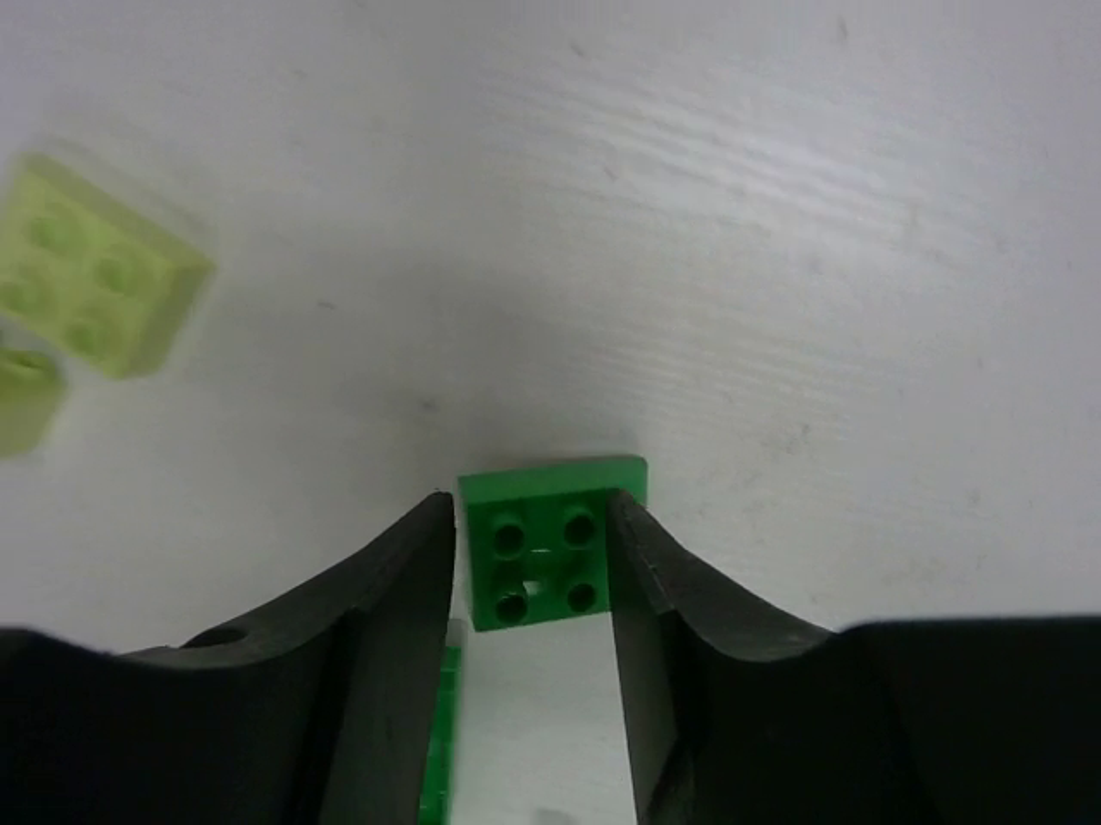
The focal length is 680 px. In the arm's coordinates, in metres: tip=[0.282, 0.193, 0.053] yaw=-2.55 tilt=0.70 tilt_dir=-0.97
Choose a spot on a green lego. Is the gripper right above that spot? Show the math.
Green lego: at (537, 550)
Where the gripper would land: (530, 504)
Offset right in the image ≈ 0.001 m
Offset up in the image ≈ -0.011 m
Image right, in the arm's axes = (cos(yaw), sin(yaw)) = (cos(-2.55), sin(-2.55)) = (-0.830, -0.558)
Image up, in the arm's axes = (-sin(yaw), cos(yaw)) = (0.558, -0.830)
Move = offset right * image right + offset up * image up = 0.001 * (-0.830, -0.558) + (-0.011) * (0.558, -0.830) = (-0.007, 0.009) m
Goal = tip + move = (0.282, 0.193) + (-0.007, 0.009) = (0.275, 0.202) m
Length of the move = sqrt((-0.007)^2 + 0.009^2) = 0.011 m
Lined up (within 0.02 m)? 0.011 < 0.02, so yes
